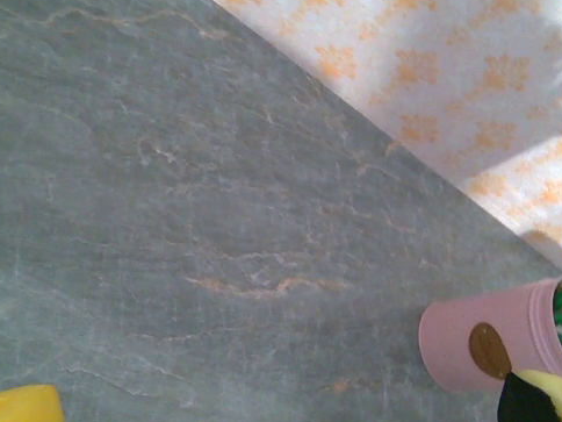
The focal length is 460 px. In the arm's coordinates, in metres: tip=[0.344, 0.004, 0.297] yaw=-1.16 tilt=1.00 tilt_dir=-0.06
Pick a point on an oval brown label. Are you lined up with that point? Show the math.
Oval brown label: pixel (489, 352)
Spot straight below the gripper: (47, 411)
Error right in the picture: about 0.380 m
Error up in the picture: about 0.054 m
Picture right, in the arm's axes = (cos(yaw), sin(yaw)) = (cos(-1.16), sin(-1.16)) = (0.399, -0.917)
Picture up, in the arm's axes = (-sin(yaw), cos(yaw)) = (0.917, 0.399)
Move = error right * picture right + error up * picture up = 0.380 * (0.399, -0.917) + 0.054 * (0.917, 0.399) = (0.201, -0.327) m
Target = tip + move = (0.344, 0.004) + (0.201, -0.327) = (0.545, -0.323) m
Distance to move = sqrt(0.201^2 + (-0.327)^2) = 0.384 m
Lined up (within 0.02 m)? 0.384 >= 0.02, so no
